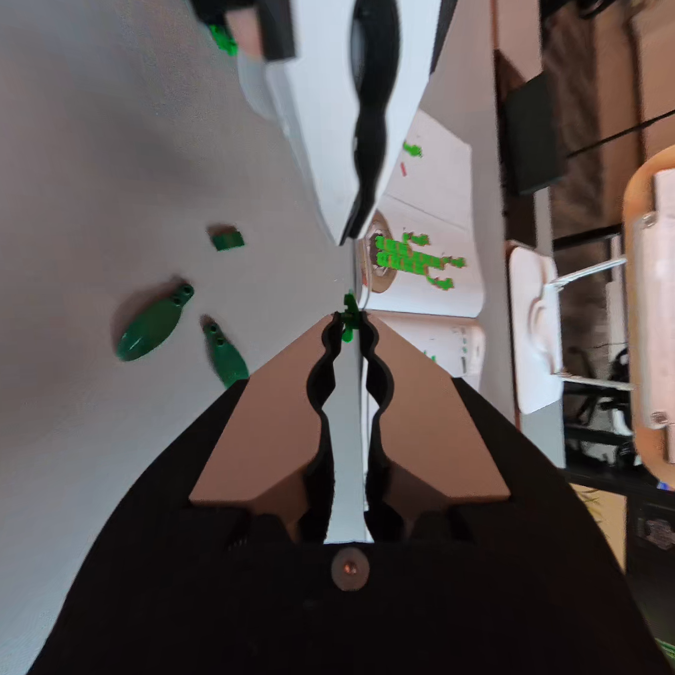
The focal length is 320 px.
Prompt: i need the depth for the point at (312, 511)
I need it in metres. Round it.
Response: 0.21 m

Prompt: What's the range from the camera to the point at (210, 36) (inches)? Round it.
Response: 8 in

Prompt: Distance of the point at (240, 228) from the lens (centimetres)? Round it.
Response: 20 cm

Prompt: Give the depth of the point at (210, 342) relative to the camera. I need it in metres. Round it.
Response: 0.18 m

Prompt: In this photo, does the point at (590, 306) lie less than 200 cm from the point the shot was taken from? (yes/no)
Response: no

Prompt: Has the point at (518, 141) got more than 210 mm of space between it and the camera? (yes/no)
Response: yes

